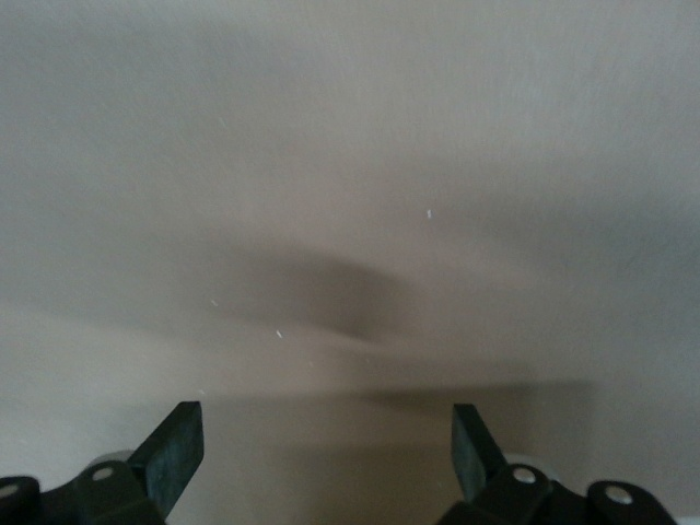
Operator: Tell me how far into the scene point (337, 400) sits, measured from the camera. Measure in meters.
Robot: Around 0.23 m.
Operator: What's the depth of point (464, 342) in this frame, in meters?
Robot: Point (464, 342) sits about 0.21 m away.
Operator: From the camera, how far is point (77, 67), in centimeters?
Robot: It's roughly 17 cm from the lens.
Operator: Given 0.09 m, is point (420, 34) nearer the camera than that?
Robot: no
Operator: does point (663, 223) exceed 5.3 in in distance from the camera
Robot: yes
